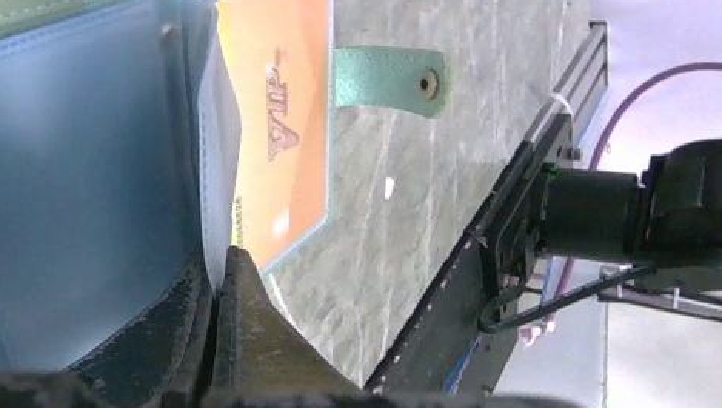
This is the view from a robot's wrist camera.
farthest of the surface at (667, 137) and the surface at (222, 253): surface at (667, 137)
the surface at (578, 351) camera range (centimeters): 73.9
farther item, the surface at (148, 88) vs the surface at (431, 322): surface at (431, 322)
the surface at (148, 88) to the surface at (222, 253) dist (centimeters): 4.1
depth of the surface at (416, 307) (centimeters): 35.4
